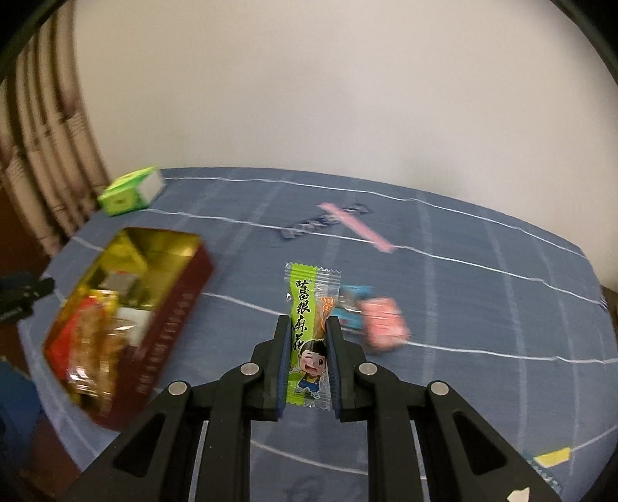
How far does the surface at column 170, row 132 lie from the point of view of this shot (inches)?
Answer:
18
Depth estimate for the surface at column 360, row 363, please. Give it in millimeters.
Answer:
80
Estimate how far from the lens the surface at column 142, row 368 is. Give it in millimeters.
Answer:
163
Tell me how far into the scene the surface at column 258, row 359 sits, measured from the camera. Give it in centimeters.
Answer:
9
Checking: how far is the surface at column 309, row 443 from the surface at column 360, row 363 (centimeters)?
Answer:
13
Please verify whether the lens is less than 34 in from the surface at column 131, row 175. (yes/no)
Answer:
Yes
